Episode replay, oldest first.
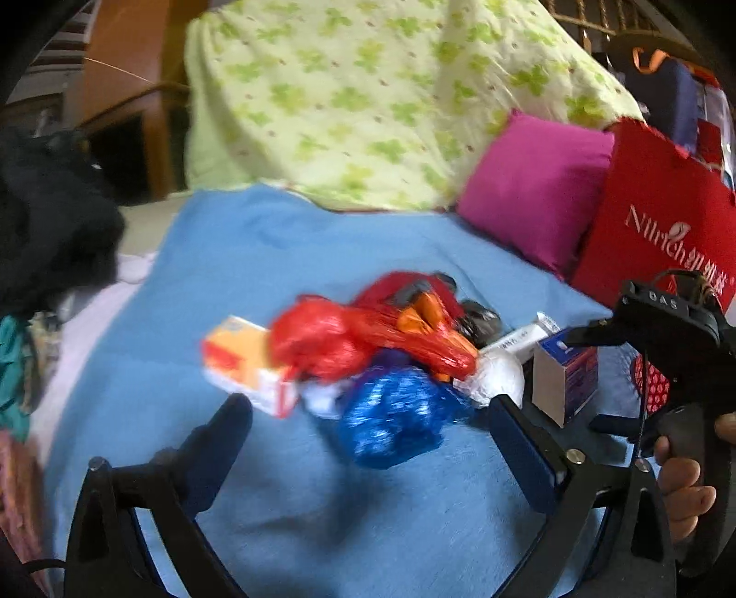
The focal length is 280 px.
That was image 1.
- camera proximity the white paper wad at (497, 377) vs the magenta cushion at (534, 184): The white paper wad
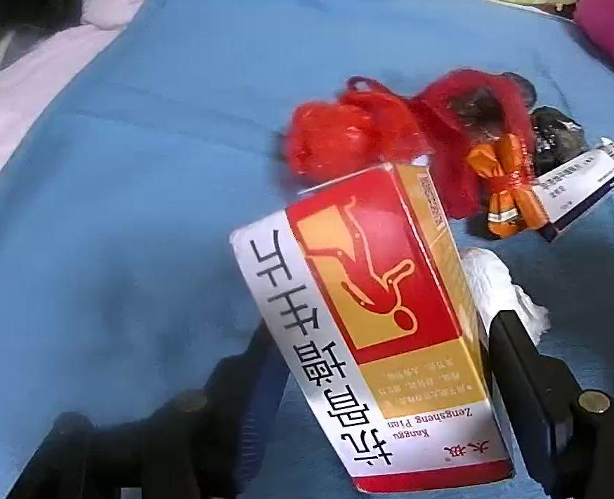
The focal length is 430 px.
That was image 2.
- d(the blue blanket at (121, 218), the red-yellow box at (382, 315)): 235 mm
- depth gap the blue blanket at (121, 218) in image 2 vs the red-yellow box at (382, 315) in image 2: 183 mm
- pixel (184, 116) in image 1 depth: 614 mm
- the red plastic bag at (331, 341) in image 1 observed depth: 185 mm
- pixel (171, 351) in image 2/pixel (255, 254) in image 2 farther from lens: Pixel (171, 351) in image 2
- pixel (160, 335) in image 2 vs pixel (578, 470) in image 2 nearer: Pixel (578, 470) in image 2
